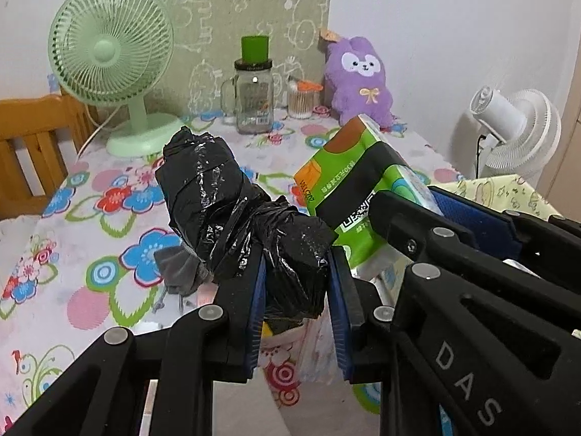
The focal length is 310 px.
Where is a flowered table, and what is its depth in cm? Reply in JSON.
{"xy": [98, 255], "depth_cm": 32.2}
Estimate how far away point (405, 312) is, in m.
0.061
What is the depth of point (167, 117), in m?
0.621
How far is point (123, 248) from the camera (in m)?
0.339
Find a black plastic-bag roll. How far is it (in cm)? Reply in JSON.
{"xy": [235, 204], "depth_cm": 13.2}
